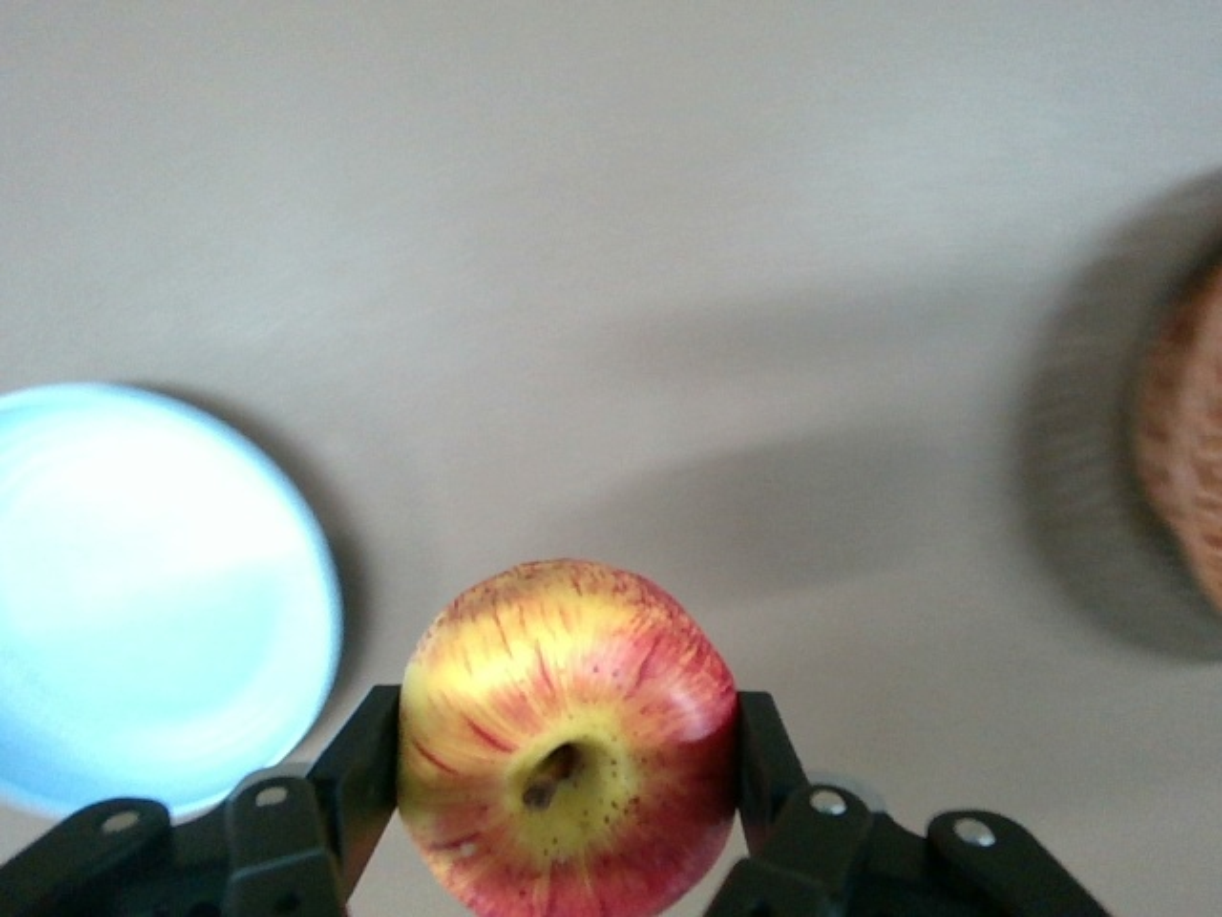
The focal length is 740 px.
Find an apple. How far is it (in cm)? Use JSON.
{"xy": [569, 702], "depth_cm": 13.5}
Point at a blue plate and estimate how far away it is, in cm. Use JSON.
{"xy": [172, 619], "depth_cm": 34.3}
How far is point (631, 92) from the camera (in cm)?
31.7
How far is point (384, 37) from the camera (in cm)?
30.6
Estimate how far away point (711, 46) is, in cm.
31.5
